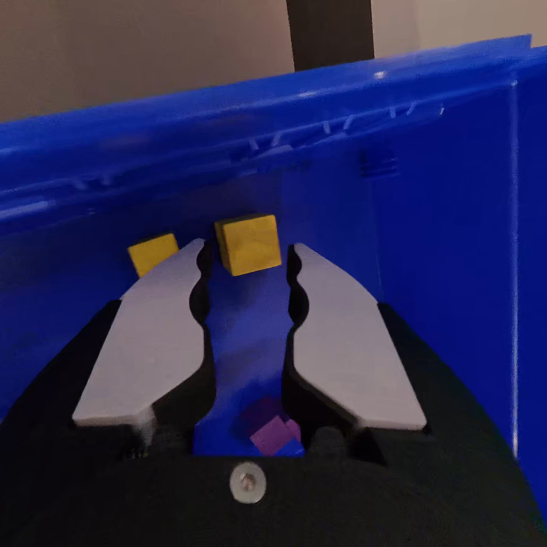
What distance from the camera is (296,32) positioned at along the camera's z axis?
15.5cm

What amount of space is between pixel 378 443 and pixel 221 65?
16.4 cm

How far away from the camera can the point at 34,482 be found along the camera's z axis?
2.00 inches

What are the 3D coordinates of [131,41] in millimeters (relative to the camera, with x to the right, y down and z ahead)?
(-64, -104, 131)

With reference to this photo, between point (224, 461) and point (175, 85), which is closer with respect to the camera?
point (224, 461)

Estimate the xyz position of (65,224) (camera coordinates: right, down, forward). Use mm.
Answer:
(-98, -23, 137)

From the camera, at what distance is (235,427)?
19.4 centimetres

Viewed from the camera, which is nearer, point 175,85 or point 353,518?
point 353,518

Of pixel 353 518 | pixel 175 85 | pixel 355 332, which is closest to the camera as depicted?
pixel 353 518

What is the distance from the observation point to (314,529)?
47 mm

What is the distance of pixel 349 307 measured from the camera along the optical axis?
9.5 centimetres

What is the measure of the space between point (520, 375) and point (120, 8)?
0.773ft

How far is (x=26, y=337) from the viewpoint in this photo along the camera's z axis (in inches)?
5.57

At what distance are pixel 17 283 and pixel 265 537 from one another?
0.498ft

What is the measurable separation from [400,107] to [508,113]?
0.046m

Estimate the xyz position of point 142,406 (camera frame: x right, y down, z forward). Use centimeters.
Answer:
(-2.8, 2.8, 6.4)

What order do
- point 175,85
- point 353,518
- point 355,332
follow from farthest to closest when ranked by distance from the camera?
point 175,85 → point 355,332 → point 353,518

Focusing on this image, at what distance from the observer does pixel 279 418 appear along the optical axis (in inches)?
7.15

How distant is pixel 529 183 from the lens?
11.8 centimetres

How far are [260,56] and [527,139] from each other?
0.390 feet

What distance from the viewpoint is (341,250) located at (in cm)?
19.2

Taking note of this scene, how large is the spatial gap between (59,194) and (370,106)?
9.1cm
